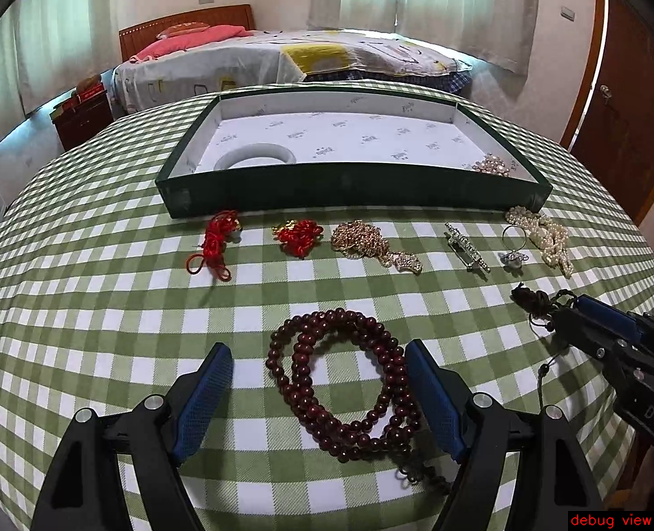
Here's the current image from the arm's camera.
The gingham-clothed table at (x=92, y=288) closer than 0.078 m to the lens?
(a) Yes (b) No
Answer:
b
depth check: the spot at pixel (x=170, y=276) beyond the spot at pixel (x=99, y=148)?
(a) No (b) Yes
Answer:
a
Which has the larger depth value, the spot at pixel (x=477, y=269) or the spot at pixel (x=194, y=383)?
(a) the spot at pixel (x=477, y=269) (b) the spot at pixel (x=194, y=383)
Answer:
a
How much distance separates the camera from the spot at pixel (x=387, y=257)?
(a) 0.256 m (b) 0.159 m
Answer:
b
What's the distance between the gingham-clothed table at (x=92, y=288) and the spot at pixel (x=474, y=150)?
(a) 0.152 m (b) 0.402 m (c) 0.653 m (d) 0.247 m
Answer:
b
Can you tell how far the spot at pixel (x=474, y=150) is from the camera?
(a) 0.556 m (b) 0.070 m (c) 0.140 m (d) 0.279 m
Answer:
d
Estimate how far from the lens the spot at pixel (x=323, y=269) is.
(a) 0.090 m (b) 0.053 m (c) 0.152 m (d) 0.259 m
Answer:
c
